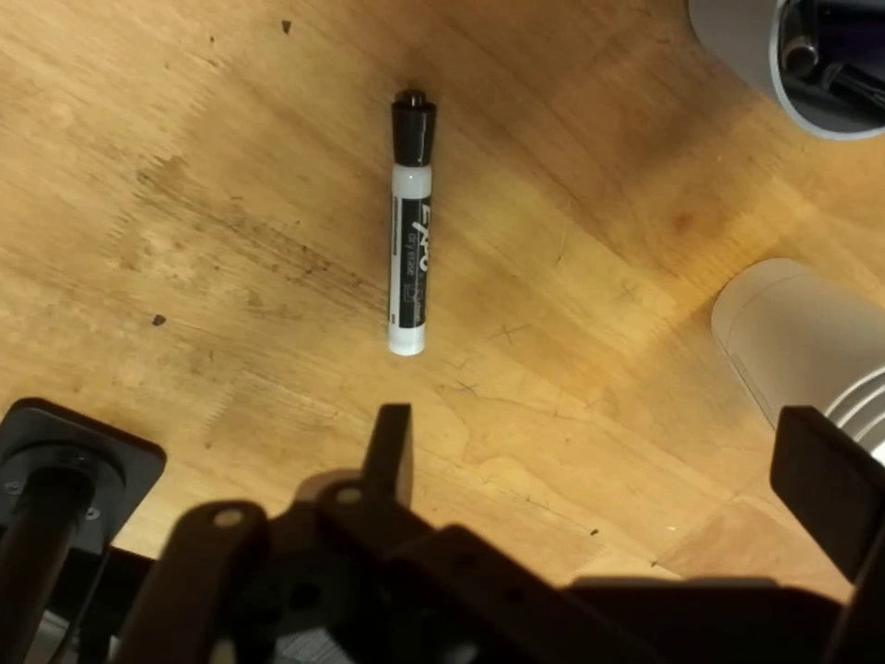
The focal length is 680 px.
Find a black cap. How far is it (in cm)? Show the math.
Location: (414, 113)
Edges: (414, 89), (414, 166)
Size in pixels = 166 − 89 = 77 px
Real size ≈ 2.9 cm
Depth = focal length × real size / size in pixels = 680 × 2.9 / 77 = 25.6 cm
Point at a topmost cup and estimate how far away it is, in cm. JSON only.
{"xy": [737, 26], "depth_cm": 22.8}
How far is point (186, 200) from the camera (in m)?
0.285
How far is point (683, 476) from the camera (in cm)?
43.6
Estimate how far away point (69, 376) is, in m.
0.321
